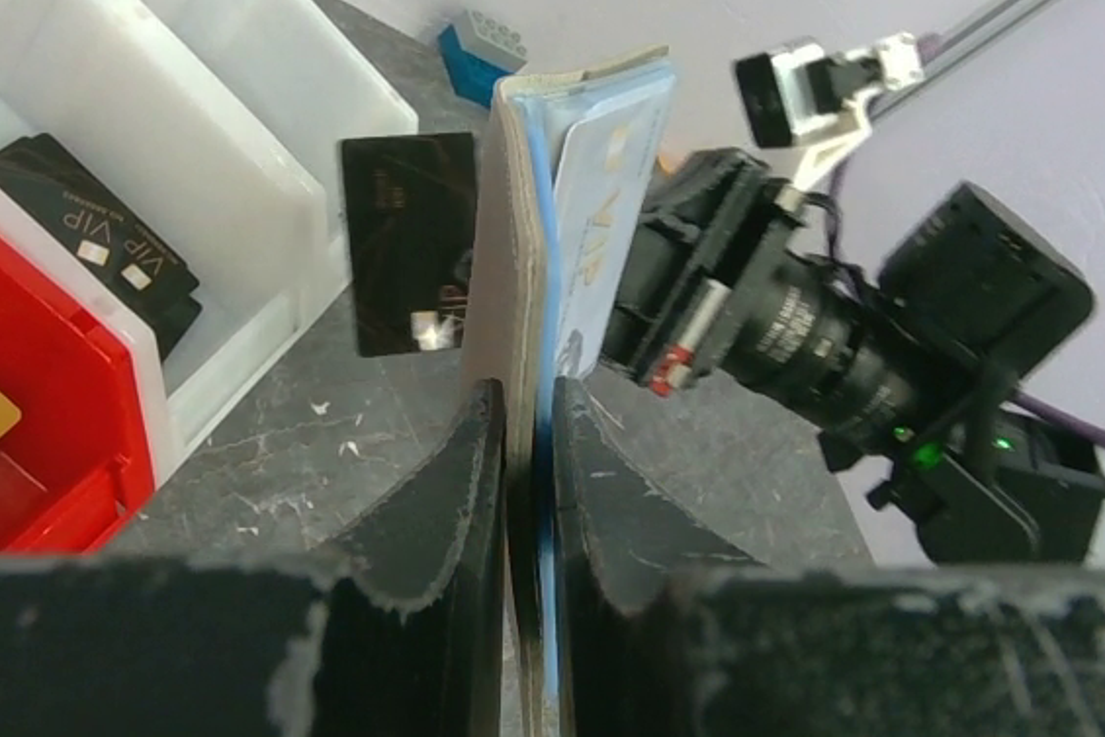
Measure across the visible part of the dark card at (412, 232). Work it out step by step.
Actual size ~ 8.2 cm
Edges: (406, 137), (420, 350)
Size in the image = sqrt((420 - 406)**2 + (350 - 137)**2) = 213 px
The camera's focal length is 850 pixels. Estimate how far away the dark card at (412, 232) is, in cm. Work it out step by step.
Depth = focal length * actual size / size in the image = 850 * 8.2 / 213 = 32.7 cm
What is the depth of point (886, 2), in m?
0.83
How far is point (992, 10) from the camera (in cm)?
86.1
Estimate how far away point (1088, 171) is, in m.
0.79
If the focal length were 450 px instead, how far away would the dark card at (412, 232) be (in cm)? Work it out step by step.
Depth = focal length * actual size / size in the image = 450 * 8.2 / 213 = 17.3 cm
